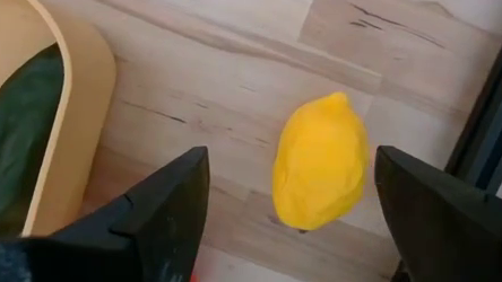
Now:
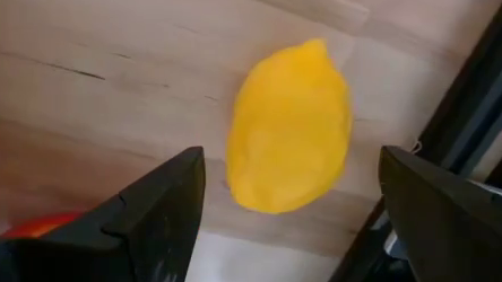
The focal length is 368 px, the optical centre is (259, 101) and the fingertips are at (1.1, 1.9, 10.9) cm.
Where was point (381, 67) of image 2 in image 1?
[398, 120]
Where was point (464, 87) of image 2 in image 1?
[469, 136]
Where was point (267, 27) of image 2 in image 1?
[304, 87]
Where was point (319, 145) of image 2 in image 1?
[344, 166]
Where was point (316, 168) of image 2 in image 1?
[339, 188]
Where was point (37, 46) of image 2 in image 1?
[146, 98]
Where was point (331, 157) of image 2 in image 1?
[351, 178]
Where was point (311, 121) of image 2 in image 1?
[336, 146]
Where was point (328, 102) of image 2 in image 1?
[349, 133]
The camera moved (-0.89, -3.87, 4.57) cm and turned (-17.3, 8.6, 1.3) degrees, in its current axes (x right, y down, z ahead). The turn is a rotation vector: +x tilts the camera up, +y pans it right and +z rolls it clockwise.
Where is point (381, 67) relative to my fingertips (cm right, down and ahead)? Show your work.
Match in image 1: (398, 120)
Lens distortion: small
Without the rotation = (398, 120) rotated by (17.3, -8.6, -1.3) degrees = (340, 6)
Parallax in y = 6 − 67 = -61 px
Pixels from centre = 6 − 101 = -95 px
Depth = (focal length × move down − pixels from centre × move ahead) / parallax = (368 × (-3.87) − (-95) × 4.57) / (-61) = (-1424.16 − (-434.15)) / (-61) = -990.01 / (-61) = 16.2 cm
Right of the camera = (x − centre x) × depth / focal length = (381 − 259) × 16.2 / 368 = 5.4 cm
Down from the camera = (y − centre y) × depth / focal length = (67 − 101) × 16.2 / 368 = -1.5 cm
Offset = (right, down, depth) − fingertips = (5.4, -1.5, 16.2) − (1.1, 1.9, 10.9) = (4.3, -3.4, 5.3) cm
Is that point where the fingertips would close? no
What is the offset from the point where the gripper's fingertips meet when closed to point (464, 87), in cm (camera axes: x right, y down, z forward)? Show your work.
Match in image 1: (469, 136)
Lens distortion: small
Without the rotation = (469, 136) rotated by (17.3, -8.6, -1.3) degrees = (403, 21)
Parallax in y = 21 − 87 = -66 px
Pixels from centre = 21 − 101 = -80 px
Depth = (focal length × move down − pixels from centre × move ahead) / parallax = (368 × (-3.87) − (-80) × 4.57) / (-66) = (-1424.16 − (-365.6)) / (-66) = -1058.56 / (-66) = 16.0 cm
Right of the camera = (x − centre x) × depth / focal length = (464 − 259) × 16.0 / 368 = 8.9 cm
Down from the camera = (y − centre y) × depth / focal length = (87 − 101) × 16.0 / 368 = -0.6 cm
Offset = (right, down, depth) − fingertips = (8.9, -0.6, 16.0) − (1.1, 1.9, 10.9) = (7.8, -2.5, 5.1) cm
Is that point where the fingertips would close? no
